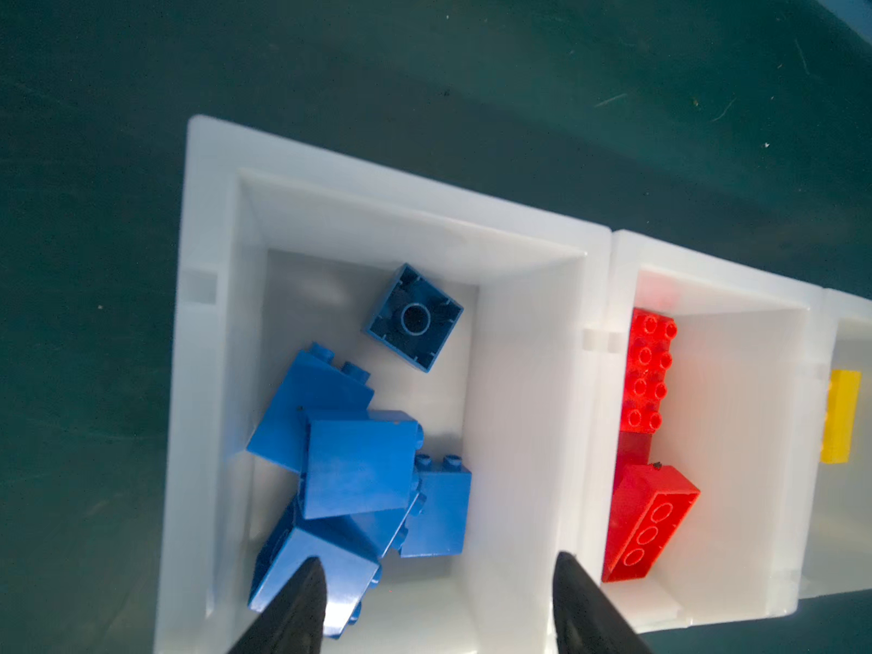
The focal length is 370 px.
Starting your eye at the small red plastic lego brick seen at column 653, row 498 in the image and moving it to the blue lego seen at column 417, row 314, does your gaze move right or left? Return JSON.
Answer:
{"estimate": "left"}
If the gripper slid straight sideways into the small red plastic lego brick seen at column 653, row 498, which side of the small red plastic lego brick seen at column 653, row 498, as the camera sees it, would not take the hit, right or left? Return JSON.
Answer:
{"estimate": "right"}
